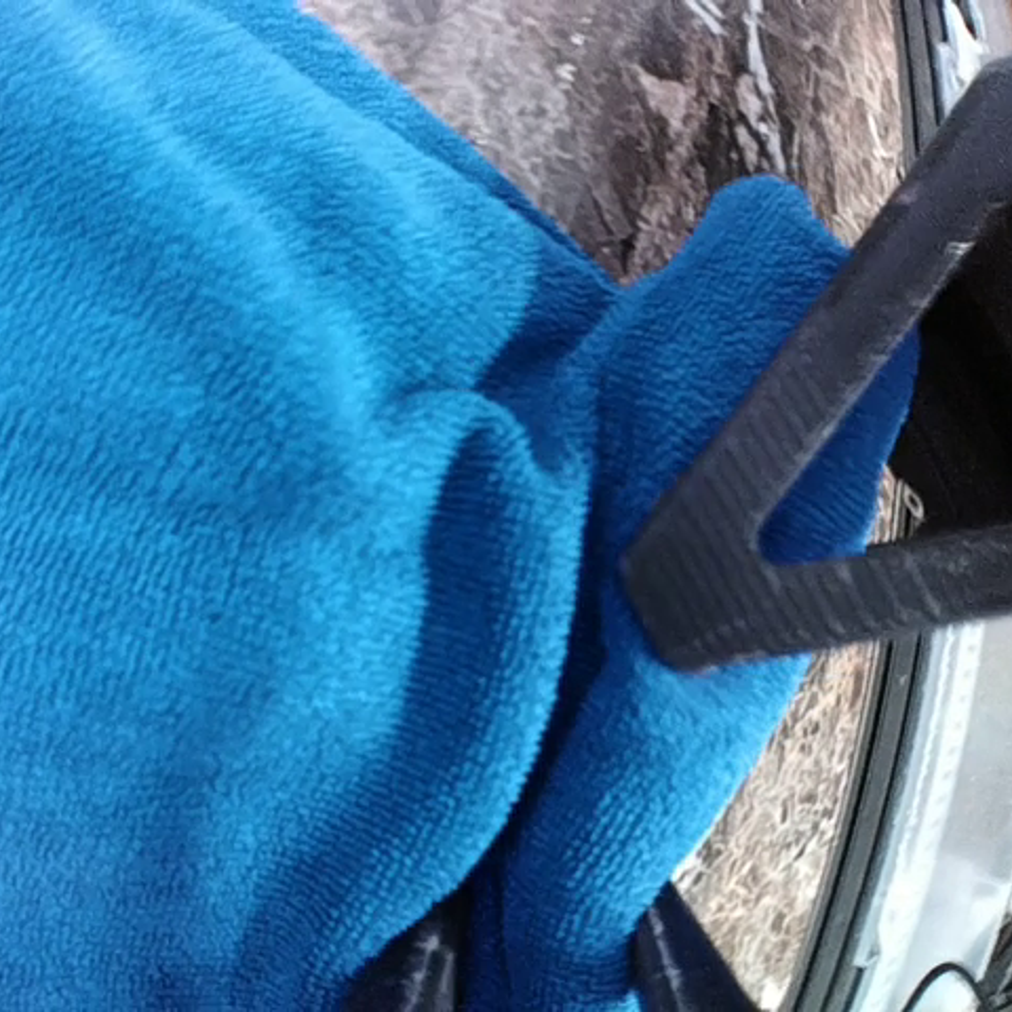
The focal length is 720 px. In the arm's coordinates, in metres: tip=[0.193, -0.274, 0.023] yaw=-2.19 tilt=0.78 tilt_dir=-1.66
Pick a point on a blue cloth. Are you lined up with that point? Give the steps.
Blue cloth: at (273, 437)
Spot straight below the gripper: (525, 882)
Offset right in the picture ~ -0.033 m
Offset up in the picture ~ 0.062 m
Picture right, in the arm's axes = (cos(yaw), sin(yaw)) = (cos(-2.19), sin(-2.19)) = (-0.580, -0.814)
Picture up, in the arm's axes = (-sin(yaw), cos(yaw)) = (0.814, -0.580)
Move = offset right * picture right + offset up * picture up = -0.033 * (-0.580, -0.814) + 0.062 * (0.814, -0.580) = (0.070, -0.009) m
New position = tip + move = (0.193, -0.274) + (0.070, -0.009) = (0.263, -0.283) m
Length of the move = sqrt(0.070**2 + (-0.009)**2) = 0.071 m
Lined up (within 0.02 m)? 0.071 >= 0.02, so no
